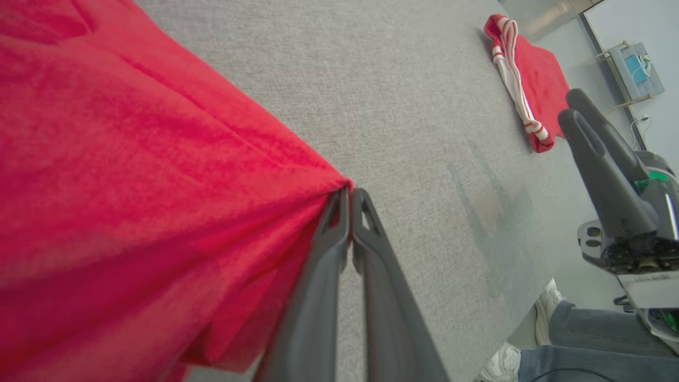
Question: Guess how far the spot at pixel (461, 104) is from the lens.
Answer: 26 centimeters

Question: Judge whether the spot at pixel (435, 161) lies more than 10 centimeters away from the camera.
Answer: Yes

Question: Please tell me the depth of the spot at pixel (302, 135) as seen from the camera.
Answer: 15 centimeters

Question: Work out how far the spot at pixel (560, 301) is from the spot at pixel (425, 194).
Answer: 93 centimeters

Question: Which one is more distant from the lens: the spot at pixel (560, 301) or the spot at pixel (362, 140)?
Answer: The spot at pixel (560, 301)

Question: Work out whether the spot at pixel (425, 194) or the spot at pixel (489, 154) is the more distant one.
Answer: The spot at pixel (489, 154)

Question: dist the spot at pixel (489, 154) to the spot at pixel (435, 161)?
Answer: 10 centimeters

